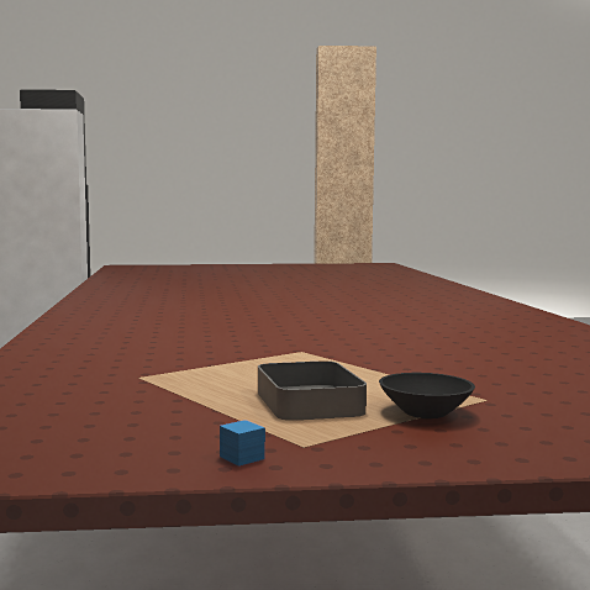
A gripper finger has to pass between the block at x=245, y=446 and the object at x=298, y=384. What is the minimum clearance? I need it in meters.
0.10
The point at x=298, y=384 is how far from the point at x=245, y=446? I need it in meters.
0.26
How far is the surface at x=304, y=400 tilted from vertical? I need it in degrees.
0
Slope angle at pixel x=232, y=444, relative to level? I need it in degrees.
90
